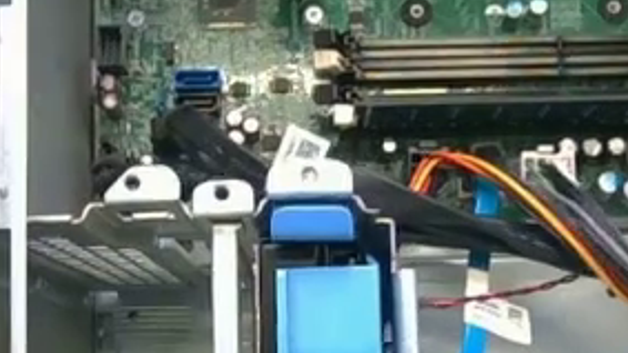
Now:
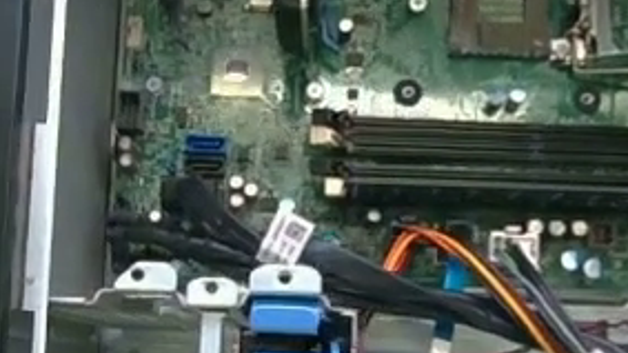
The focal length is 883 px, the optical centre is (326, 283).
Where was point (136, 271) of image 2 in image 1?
[130, 179]
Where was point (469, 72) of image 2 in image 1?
out of view
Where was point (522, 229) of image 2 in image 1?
[555, 149]
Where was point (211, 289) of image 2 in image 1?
[222, 195]
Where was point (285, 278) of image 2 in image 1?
[309, 175]
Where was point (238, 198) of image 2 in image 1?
[238, 135]
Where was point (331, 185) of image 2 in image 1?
[341, 113]
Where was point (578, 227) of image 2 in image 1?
[615, 145]
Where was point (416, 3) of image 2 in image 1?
out of view
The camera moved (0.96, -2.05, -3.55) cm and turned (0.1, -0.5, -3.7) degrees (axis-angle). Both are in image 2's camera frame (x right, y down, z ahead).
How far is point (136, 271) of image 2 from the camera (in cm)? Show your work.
Match in image 1: (130, 179)
Lens distortion: small
Corrected for the turn = (130, 179) rotated by (-0.1, 0.5, 3.7) degrees = (145, 169)
Parallax in y = 169 - 271 = -102 px
Pixels from centre = 169 - 283 = -114 px
Depth = (focal length * move down - pixels from centre * move ahead) / parallax = (883 * (-2.05) - (-114) * (-3.55)) / (-102) = (-1810.15 - 404.7) / (-102) = -2214.85 / (-102) = 21.7 cm
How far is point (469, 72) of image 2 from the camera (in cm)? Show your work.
Match in image 1: out of view, so can't triangulate
Estimated depth ~ 37.2 cm
